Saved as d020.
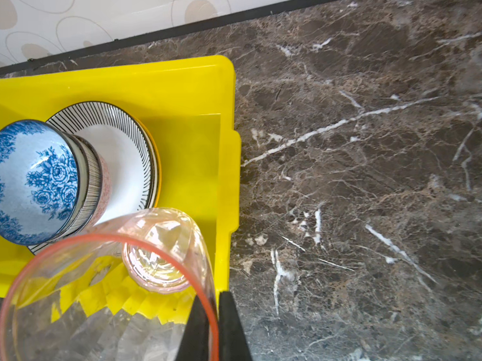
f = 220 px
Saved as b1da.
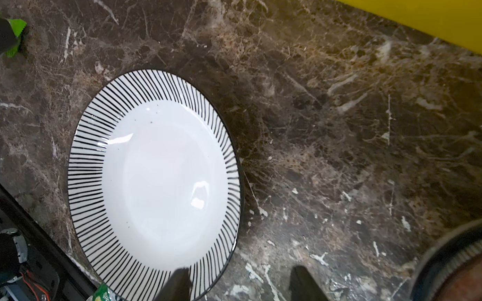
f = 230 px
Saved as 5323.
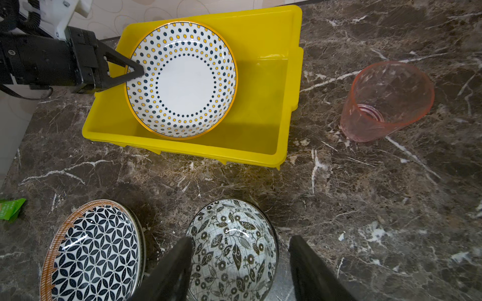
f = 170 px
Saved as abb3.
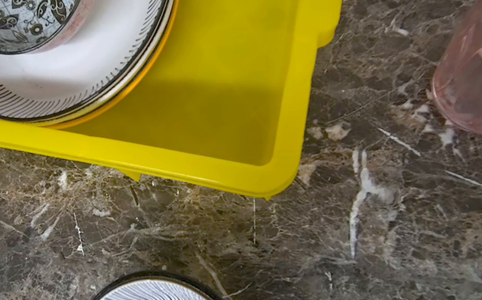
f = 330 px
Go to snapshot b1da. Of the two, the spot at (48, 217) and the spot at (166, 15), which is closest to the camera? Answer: spot at (166, 15)
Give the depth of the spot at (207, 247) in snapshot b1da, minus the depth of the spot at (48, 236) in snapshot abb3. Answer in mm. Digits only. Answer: -42
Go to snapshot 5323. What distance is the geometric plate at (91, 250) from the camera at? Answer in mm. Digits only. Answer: 331
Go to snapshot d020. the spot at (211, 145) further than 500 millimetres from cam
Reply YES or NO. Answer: NO
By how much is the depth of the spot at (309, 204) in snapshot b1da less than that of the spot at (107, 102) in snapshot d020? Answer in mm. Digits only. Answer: 84
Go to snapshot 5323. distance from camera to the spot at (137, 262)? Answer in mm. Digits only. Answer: 299
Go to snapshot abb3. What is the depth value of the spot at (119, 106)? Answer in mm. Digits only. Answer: 272
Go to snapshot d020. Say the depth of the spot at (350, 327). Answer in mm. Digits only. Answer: 262
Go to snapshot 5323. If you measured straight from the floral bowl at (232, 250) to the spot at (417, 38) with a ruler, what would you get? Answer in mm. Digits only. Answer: 466
